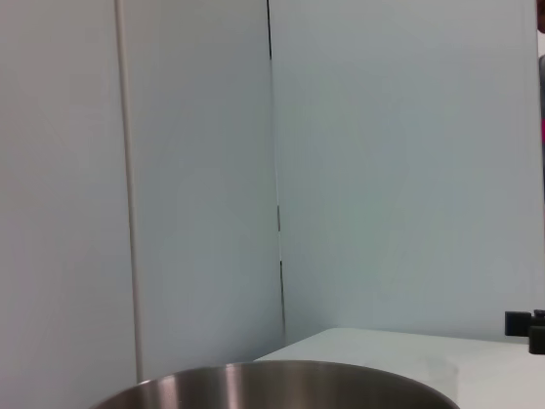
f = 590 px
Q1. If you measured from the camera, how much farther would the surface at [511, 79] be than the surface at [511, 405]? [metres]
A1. 0.241 m

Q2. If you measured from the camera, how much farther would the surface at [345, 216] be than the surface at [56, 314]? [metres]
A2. 0.399 m

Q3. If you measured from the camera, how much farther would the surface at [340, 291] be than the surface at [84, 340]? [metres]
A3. 0.374 m

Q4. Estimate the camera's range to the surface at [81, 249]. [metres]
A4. 0.555 m

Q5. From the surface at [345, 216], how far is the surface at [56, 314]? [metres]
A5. 0.509 m

